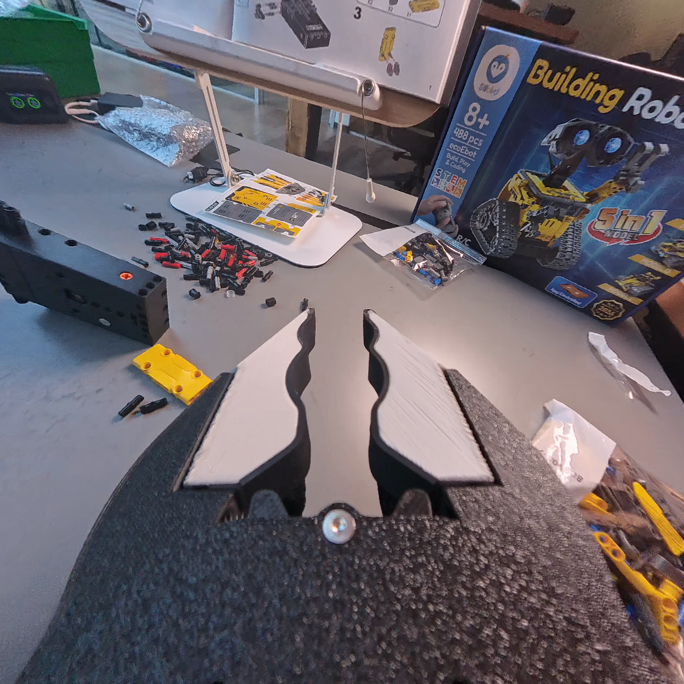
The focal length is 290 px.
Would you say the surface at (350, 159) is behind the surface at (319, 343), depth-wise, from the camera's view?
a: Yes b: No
a
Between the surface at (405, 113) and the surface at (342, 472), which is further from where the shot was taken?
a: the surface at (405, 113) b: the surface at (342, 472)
a
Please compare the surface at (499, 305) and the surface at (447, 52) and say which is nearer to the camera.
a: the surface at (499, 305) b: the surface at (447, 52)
b
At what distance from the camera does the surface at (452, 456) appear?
3 inches.
